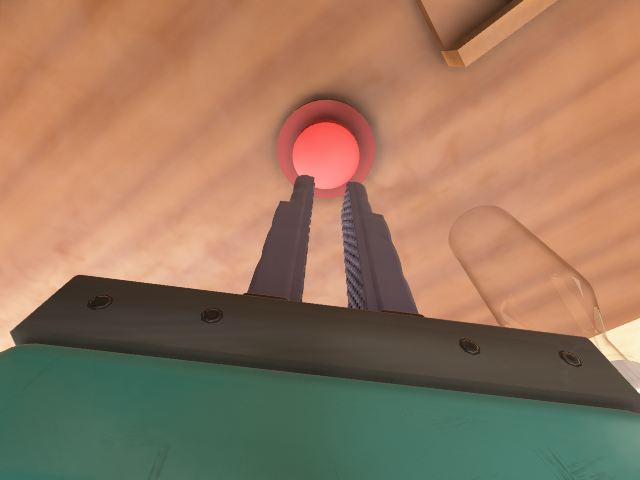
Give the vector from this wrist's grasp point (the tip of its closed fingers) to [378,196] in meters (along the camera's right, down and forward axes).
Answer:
(0.047, -0.012, 0.088)

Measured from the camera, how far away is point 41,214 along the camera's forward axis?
1.023 feet

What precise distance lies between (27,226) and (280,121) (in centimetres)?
27.1

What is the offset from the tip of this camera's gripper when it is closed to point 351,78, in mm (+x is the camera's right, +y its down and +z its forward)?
(19, -96, 43)

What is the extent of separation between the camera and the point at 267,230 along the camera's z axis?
0.314 m

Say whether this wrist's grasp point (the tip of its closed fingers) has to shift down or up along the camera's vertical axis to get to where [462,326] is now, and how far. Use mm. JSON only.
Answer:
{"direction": "down", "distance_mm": 49}

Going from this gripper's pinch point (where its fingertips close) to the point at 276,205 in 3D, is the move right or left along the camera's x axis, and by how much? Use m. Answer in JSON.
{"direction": "left", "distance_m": 0.045}

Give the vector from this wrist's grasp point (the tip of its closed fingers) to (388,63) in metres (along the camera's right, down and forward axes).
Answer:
(0.046, -0.104, 0.037)

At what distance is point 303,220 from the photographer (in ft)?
0.475

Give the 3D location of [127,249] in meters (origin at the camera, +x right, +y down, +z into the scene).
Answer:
(-0.193, 0.010, 0.328)

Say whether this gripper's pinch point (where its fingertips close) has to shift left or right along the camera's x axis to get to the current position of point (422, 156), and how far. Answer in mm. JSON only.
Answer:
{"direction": "right", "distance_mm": 81}

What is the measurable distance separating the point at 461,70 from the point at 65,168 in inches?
13.39

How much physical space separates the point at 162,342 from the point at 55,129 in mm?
304

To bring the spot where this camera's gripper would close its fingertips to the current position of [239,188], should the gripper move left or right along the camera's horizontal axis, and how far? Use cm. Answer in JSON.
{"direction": "left", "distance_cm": 7.8}

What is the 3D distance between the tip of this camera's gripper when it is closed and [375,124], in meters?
0.097

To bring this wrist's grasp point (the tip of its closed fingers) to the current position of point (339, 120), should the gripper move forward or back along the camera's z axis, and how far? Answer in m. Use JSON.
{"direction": "forward", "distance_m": 0.048}

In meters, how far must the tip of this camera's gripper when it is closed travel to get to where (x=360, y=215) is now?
0.054

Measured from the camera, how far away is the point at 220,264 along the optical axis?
335 millimetres

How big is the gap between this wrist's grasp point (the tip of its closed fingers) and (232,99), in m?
0.124

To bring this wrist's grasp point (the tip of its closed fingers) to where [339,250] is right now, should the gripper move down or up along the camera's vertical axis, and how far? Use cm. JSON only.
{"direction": "down", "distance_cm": 3.8}
